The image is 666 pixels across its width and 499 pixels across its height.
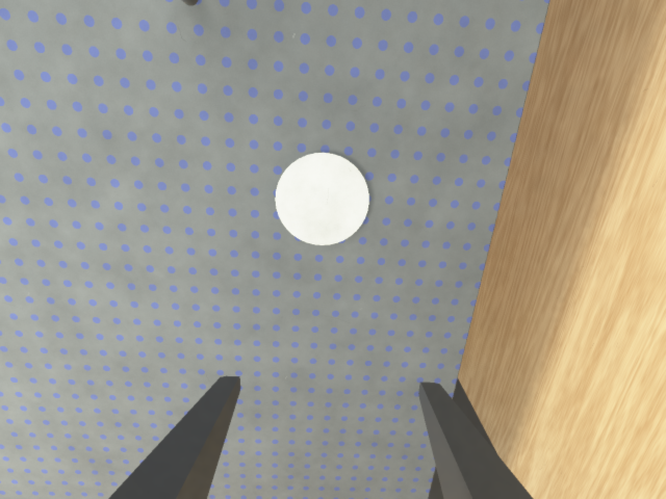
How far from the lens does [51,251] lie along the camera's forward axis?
37.5 cm

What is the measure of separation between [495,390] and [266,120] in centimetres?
94.3

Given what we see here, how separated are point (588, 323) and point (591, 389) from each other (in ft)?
0.39

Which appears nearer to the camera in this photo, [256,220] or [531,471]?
[256,220]

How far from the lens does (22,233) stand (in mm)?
367

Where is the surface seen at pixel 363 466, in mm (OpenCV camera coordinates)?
(46, 327, 507)

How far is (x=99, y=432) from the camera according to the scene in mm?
471

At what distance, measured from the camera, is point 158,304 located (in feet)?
1.32

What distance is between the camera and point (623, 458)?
0.54m

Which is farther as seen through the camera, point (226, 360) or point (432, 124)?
point (226, 360)

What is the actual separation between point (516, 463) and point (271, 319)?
793 millimetres

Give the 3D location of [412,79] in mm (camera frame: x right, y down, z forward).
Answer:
(76, -163, 323)

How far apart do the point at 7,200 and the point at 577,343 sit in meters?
0.90

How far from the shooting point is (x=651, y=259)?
20.32 inches

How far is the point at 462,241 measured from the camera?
0.38 metres

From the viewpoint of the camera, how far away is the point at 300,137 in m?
0.34

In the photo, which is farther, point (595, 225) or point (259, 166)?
point (595, 225)

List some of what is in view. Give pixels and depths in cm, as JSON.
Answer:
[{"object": "coaster", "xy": [322, 199], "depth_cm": 35.8}]
